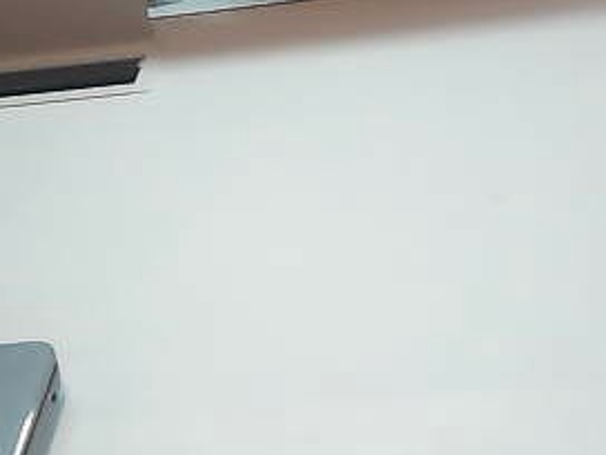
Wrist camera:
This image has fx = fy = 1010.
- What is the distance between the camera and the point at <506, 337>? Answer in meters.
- 0.383 meters.
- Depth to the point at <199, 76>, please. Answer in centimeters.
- 66.2 centimeters.
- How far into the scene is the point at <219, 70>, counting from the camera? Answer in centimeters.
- 66.6 centimeters.
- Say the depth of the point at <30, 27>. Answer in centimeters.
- 73.5 centimeters.
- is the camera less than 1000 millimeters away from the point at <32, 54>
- Yes.
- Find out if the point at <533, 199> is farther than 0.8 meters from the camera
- No.
